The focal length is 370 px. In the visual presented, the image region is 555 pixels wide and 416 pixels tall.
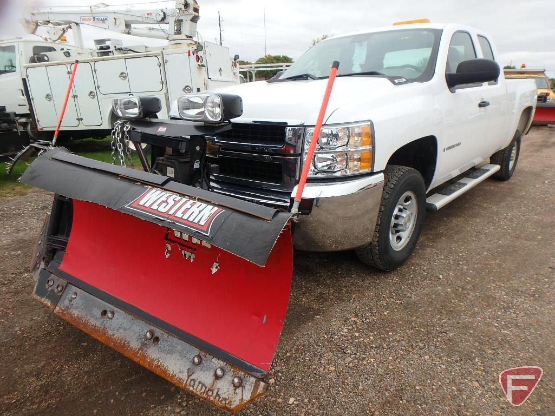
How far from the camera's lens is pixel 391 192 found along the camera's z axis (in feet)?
8.59

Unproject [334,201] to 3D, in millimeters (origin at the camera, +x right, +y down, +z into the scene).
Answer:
(348, -39, 2238)

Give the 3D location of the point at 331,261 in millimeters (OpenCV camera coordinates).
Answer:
(470, 470, 3236)

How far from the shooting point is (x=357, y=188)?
2295mm

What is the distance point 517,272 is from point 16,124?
754cm

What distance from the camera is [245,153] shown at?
2.59 m

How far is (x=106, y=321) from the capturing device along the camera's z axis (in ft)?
6.48

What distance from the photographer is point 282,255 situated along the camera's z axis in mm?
1789

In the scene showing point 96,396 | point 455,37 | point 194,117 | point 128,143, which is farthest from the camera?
point 455,37

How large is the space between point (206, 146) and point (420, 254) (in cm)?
213

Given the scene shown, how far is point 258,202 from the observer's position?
98.3 inches

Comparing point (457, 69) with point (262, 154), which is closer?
point (262, 154)

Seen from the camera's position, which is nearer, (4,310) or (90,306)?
(90,306)

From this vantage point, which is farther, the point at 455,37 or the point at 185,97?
the point at 455,37

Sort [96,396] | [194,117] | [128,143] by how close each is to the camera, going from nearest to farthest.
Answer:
[96,396] < [194,117] < [128,143]

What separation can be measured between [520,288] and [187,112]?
8.93 ft

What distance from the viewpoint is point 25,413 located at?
181 centimetres

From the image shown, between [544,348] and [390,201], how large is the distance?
48.9 inches

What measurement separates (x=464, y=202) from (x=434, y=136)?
2283 millimetres

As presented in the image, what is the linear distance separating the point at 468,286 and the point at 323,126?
1.71 meters

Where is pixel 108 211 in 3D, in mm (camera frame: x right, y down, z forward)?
(-1076, 21, 2350)

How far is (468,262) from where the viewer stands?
3.21m

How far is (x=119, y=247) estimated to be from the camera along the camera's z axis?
2293 millimetres
